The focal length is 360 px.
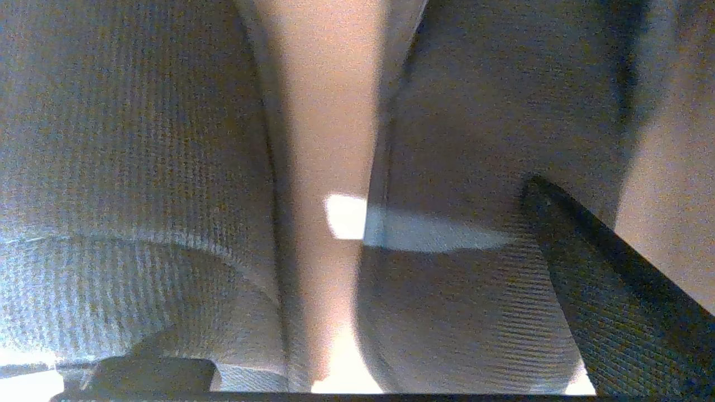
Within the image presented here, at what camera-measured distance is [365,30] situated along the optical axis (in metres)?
0.127

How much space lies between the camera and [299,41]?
5.00 inches

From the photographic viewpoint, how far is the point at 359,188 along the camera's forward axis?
0.472 ft
